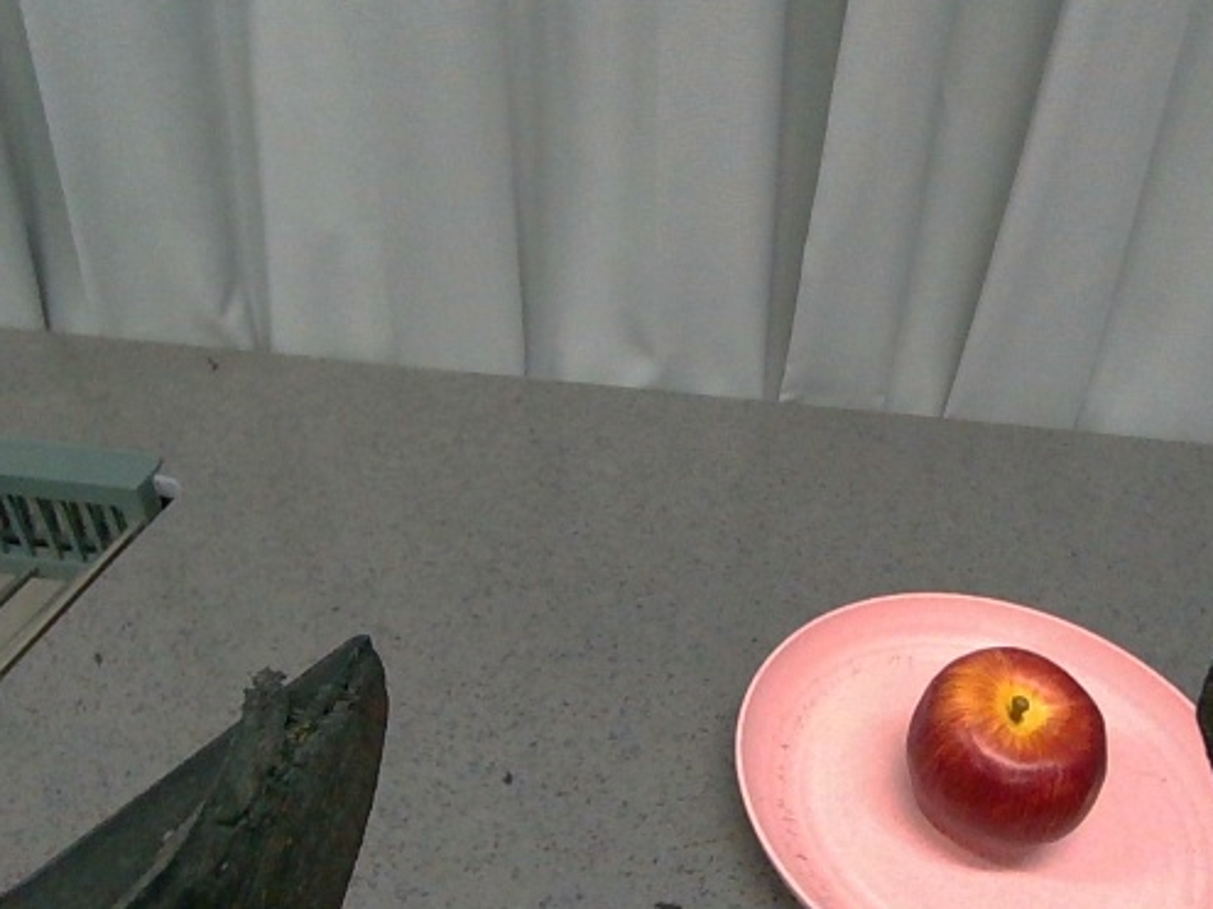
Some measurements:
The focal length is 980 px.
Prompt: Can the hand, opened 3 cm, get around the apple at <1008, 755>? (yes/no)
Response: no

